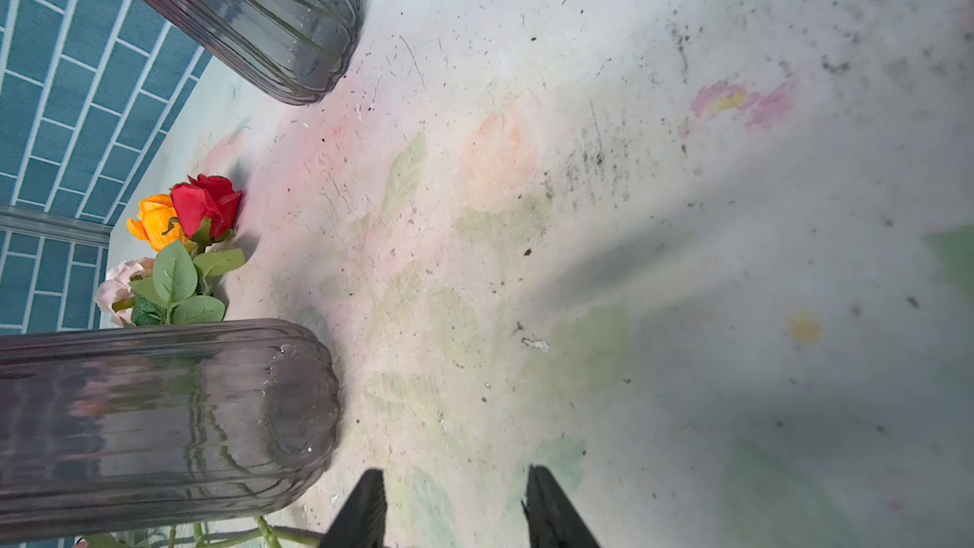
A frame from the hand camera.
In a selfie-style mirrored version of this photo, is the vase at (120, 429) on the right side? Yes
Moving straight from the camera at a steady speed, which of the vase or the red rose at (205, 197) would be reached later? The red rose
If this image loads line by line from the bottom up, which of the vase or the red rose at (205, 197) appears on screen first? The vase
